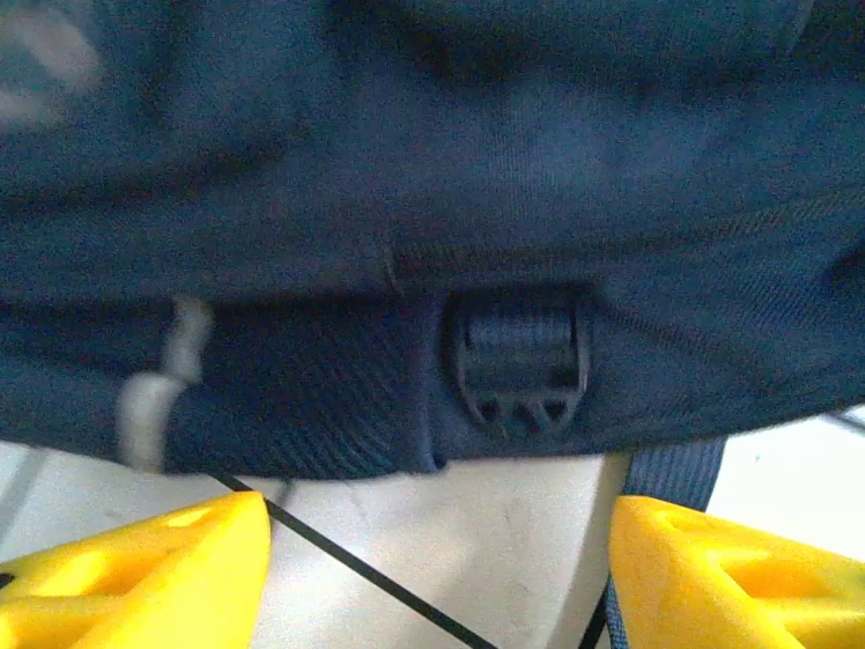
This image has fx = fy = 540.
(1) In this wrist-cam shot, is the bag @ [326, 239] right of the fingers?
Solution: no
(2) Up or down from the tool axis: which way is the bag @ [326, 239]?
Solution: up
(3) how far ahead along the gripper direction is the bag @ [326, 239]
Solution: approximately 0.044 m
